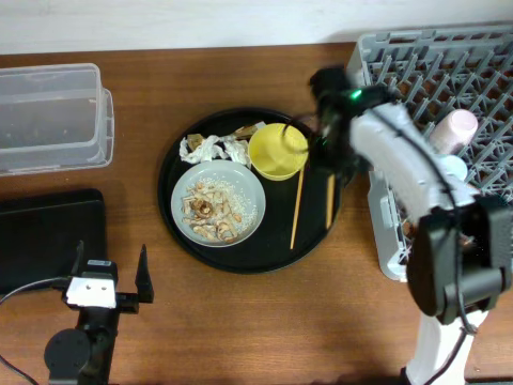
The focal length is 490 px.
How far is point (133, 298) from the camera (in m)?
0.705
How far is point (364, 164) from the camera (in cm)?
80.1
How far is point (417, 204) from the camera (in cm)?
52.9
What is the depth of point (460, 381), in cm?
65.3
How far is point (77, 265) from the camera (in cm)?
76.2
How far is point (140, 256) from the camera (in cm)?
74.6
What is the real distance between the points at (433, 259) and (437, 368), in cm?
20.8
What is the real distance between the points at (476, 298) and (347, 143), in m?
0.277
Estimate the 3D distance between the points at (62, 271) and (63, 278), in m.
0.014
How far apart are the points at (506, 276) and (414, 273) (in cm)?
9.1
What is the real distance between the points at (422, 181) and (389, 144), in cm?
6.6
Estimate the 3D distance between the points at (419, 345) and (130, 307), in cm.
40.7
